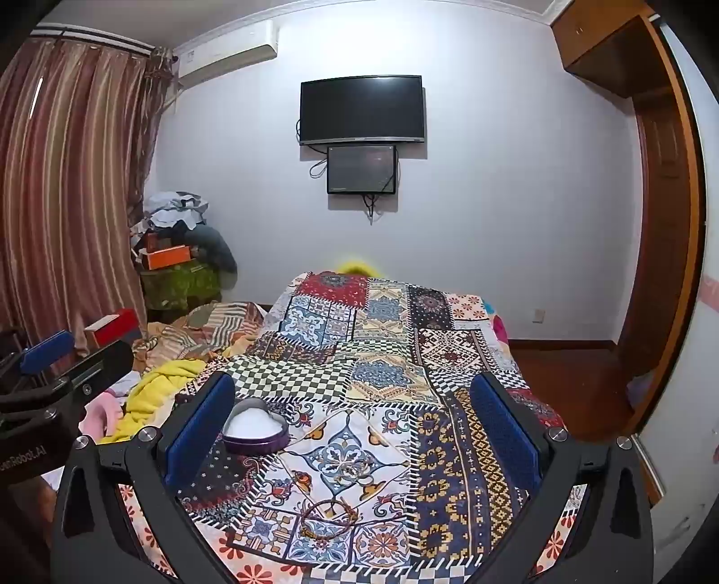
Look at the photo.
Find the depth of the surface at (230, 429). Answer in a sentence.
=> The z-distance from the camera to the surface at (230, 429) is 0.358 m.
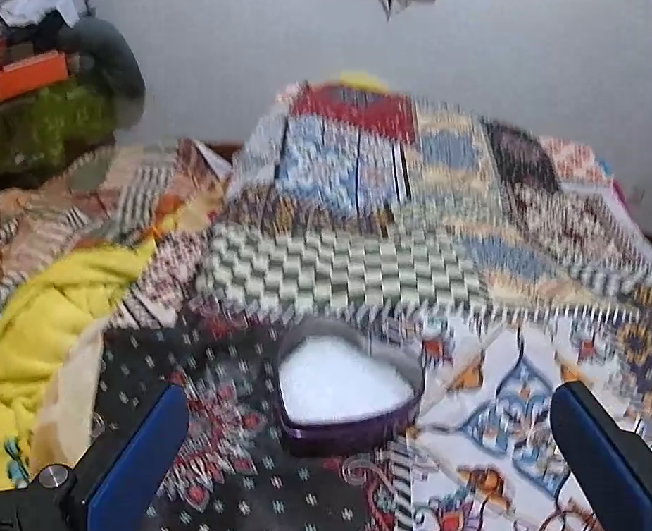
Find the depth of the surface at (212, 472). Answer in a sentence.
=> The z-distance from the camera to the surface at (212, 472) is 0.228 m.
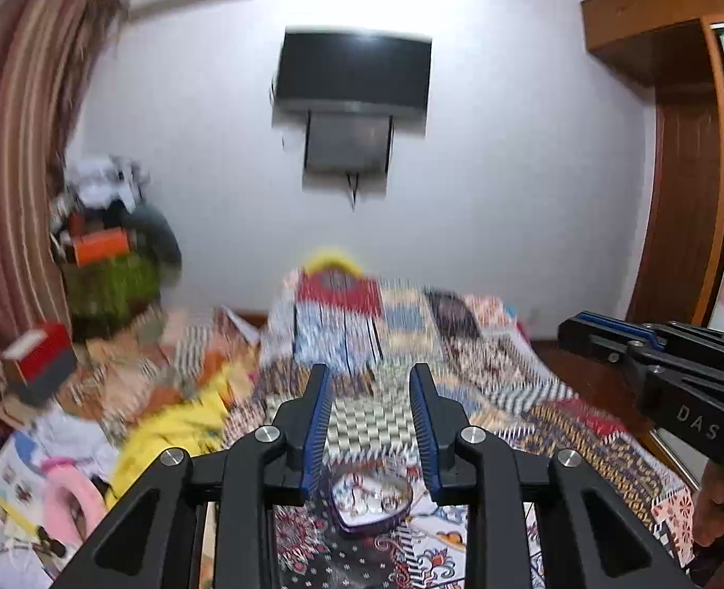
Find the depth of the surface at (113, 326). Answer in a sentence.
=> The z-distance from the camera to the surface at (113, 326) is 1.223 m.
